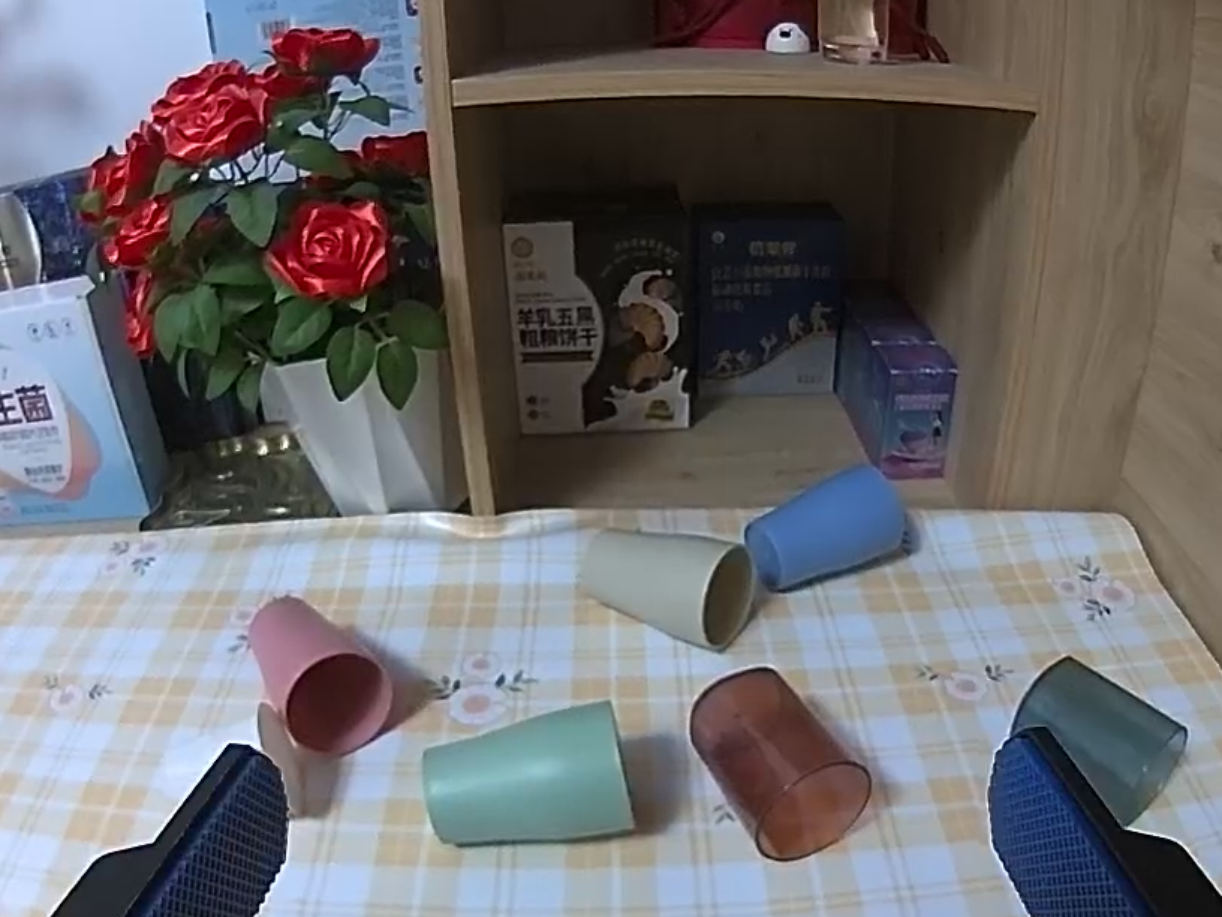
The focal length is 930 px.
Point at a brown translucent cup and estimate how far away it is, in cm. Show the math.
Pixel: (780, 766)
Edge pixels: (725, 797), (826, 726)
Size in the image = sqrt((826 - 725)^2 + (797 - 726)^2) = 123 px
True size: about 6.4 cm
Distance = focal length * true size / size in the image = 930 * 6.4 / 123 = 48.4 cm
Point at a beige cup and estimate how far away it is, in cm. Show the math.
Pixel: (682, 583)
Edge pixels: (584, 561), (753, 603)
Size in the image = sqrt((753 - 584)^2 + (603 - 561)^2) = 174 px
True size: about 12.0 cm
Distance = focal length * true size / size in the image = 930 * 12.0 / 174 = 64.1 cm
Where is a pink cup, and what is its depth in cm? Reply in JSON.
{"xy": [331, 691], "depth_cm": 56.5}
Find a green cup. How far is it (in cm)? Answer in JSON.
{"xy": [548, 779], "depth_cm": 45.5}
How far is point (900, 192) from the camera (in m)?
0.907
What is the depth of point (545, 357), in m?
0.893
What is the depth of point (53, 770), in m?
0.517
